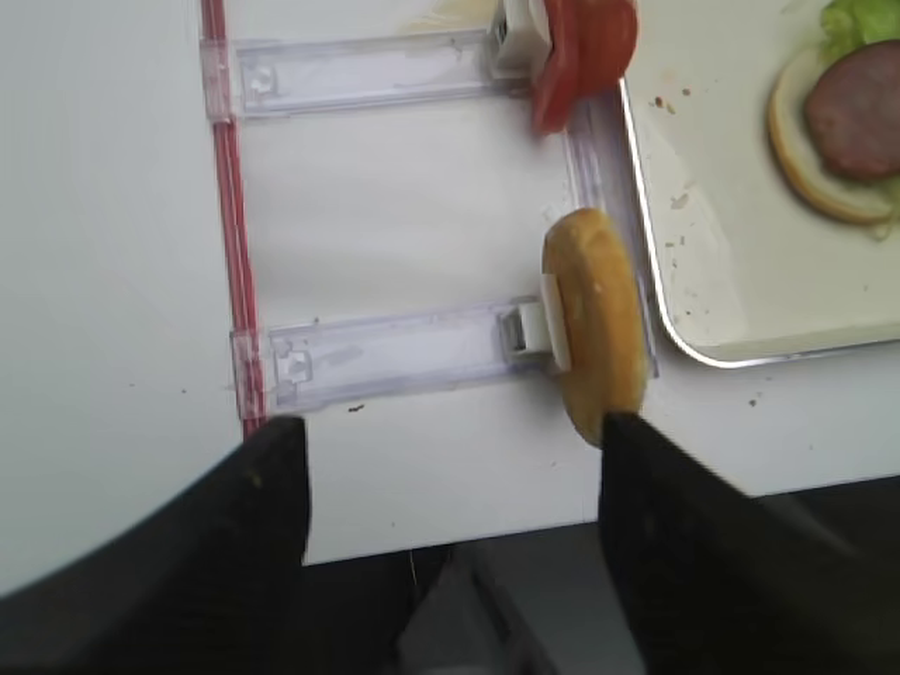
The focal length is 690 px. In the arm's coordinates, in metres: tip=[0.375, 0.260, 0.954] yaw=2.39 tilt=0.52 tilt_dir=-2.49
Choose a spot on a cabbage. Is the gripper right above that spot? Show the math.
Cabbage: pixel (854, 24)
Going straight down, the gripper lands at: (410, 425)
Offset right in the image: about 0.209 m
Offset up in the image: about 0.184 m
Image right, in the arm's axes = (cos(yaw), sin(yaw)) = (cos(2.39), sin(2.39)) = (-0.731, 0.683)
Image up, in the arm's axes = (-sin(yaw), cos(yaw)) = (-0.683, -0.731)
Move = offset right * image right + offset up * image up = 0.209 * (-0.731, 0.683) + 0.184 * (-0.683, -0.731) = (-0.278, 0.008) m
Target = tip + move = (0.375, 0.260) + (-0.278, 0.008) = (0.097, 0.268) m
Length of the move = sqrt((-0.278)^2 + 0.008^2) = 0.278 m
Lined up (within 0.02 m)? 0.278 >= 0.02, so no
